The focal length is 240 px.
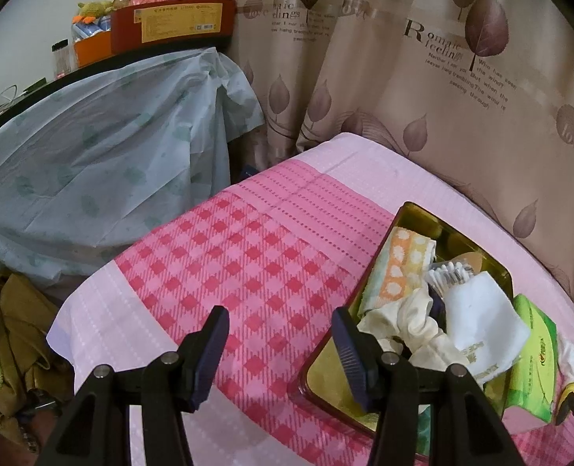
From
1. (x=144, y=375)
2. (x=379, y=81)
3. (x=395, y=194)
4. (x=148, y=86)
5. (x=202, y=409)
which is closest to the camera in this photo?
(x=144, y=375)

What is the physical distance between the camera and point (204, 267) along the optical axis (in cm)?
21.6

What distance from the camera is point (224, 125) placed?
710mm

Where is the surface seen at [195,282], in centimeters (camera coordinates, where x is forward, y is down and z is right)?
(20.4, 4.4, -8.2)

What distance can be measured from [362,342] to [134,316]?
18.5 centimetres

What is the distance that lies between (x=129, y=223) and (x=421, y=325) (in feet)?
2.22

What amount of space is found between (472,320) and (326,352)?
11.6cm

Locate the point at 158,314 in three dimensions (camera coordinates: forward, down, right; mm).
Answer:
(177, 68, -109)

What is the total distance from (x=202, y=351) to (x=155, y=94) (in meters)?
0.64

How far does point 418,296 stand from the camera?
15.1 centimetres

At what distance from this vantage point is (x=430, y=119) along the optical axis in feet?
1.23

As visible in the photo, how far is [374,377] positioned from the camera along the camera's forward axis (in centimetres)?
6.5

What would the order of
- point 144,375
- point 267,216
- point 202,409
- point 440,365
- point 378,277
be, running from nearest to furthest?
point 144,375, point 440,365, point 202,409, point 378,277, point 267,216

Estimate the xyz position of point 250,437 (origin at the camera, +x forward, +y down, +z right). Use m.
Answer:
(0.122, 0.140, -0.024)

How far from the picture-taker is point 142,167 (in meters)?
0.54

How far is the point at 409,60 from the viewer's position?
338mm

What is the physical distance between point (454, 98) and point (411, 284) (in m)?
0.38

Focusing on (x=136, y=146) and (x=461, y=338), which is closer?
(x=461, y=338)

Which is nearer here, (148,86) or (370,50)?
(370,50)

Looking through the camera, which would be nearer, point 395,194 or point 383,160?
point 395,194

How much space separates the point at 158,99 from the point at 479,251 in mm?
716

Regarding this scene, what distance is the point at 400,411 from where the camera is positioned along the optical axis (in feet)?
0.16

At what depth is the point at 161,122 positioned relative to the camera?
0.53 m
